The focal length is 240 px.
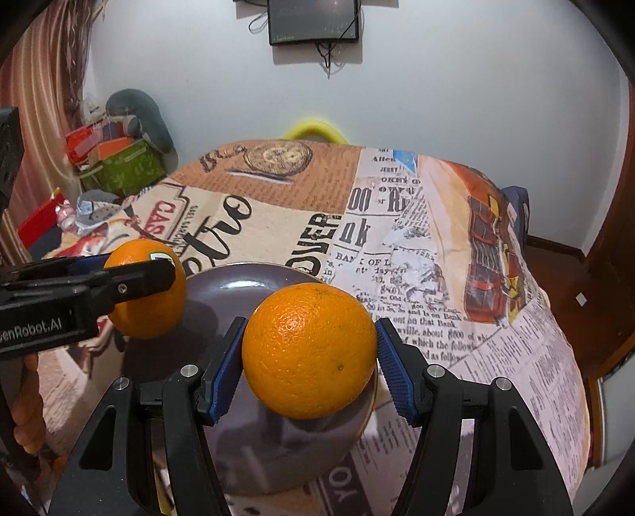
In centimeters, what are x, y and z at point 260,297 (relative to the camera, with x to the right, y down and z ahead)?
(-4.4, 3.1, 21.1)

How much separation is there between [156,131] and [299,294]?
153.7cm

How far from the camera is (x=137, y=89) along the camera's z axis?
97.0 cm

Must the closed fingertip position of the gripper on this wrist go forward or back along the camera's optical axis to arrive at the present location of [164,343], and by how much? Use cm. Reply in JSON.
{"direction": "forward", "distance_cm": 4.1}

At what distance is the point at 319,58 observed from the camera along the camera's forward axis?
2.706 ft

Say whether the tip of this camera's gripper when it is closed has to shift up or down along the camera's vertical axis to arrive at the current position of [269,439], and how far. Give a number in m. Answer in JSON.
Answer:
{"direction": "down", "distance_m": 0.078}

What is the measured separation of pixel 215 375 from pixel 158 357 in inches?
5.32

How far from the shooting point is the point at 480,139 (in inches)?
34.84

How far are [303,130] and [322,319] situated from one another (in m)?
1.178

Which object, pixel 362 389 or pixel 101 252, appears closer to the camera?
pixel 362 389

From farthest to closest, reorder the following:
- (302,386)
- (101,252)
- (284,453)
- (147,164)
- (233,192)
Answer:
(147,164), (233,192), (101,252), (284,453), (302,386)

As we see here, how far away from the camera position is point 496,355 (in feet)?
0.520

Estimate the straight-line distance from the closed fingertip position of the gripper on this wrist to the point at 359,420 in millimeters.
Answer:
69

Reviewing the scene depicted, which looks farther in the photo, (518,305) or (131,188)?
(131,188)

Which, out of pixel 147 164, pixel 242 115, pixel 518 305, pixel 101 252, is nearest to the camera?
pixel 518 305

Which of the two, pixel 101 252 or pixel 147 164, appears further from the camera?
pixel 147 164

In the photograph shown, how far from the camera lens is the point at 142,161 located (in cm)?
113.2

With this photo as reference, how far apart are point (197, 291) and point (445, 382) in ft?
0.673

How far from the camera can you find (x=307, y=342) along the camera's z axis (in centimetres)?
8.2

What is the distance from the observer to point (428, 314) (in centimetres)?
20.1

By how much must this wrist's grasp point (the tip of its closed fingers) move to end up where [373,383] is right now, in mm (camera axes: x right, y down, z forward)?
(41, 44, 19)

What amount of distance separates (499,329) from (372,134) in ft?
3.621

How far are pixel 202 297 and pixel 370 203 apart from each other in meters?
0.258

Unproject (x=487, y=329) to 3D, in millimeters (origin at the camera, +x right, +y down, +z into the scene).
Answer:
(165, 62, 179)

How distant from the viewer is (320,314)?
86 mm

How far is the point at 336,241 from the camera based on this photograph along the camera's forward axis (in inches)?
11.35

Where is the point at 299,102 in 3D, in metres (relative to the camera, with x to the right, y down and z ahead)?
(-0.054, -0.769, 0.998)
